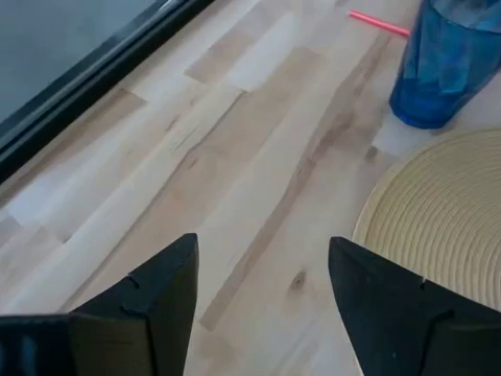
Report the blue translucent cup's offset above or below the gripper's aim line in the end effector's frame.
79 millimetres up
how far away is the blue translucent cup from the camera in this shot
roughly 244 millimetres
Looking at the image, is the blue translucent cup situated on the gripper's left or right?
right
